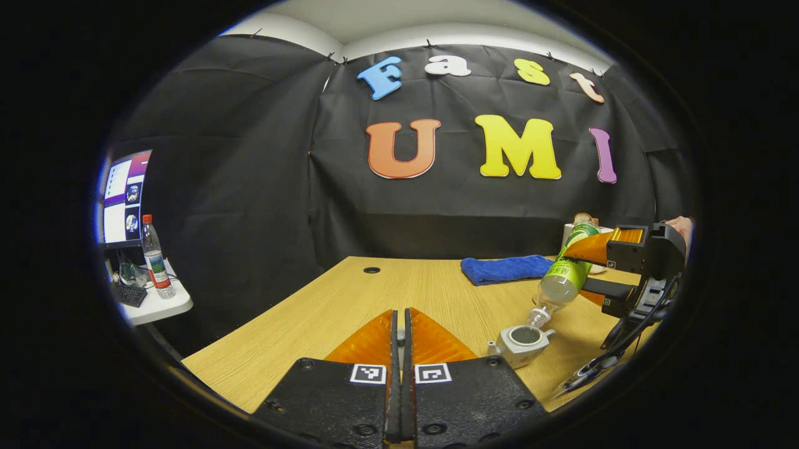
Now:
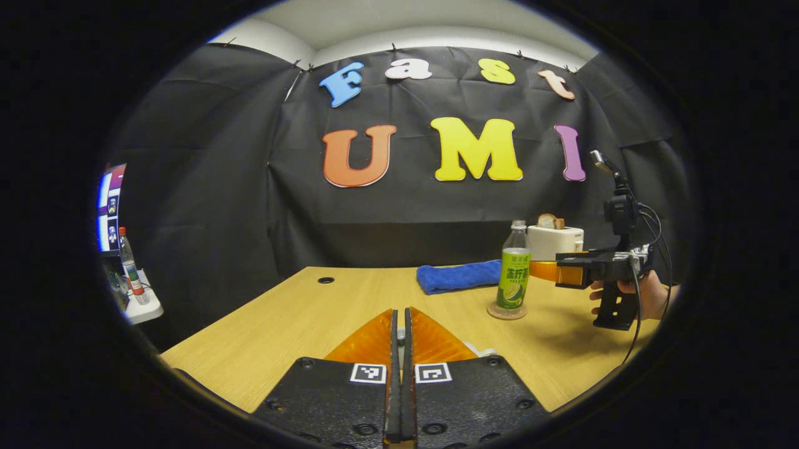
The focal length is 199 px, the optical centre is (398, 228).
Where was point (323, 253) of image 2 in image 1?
[365, 243]
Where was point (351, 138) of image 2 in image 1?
[396, 131]
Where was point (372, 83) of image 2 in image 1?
[412, 77]
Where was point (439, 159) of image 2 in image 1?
[484, 155]
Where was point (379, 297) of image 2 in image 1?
[429, 287]
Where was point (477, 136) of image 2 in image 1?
[519, 134]
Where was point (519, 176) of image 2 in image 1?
[558, 175]
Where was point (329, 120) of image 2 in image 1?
[371, 112]
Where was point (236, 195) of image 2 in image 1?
[276, 184]
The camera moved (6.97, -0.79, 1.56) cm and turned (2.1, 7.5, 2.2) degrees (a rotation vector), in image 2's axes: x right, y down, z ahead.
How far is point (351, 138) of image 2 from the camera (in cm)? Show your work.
Match in image 1: (396, 131)
Lens distortion: too large to triangulate
Depth ≈ 73.6 cm
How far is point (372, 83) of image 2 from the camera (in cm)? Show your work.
Match in image 1: (412, 77)
Lens distortion: too large to triangulate
Depth ≈ 71.3 cm
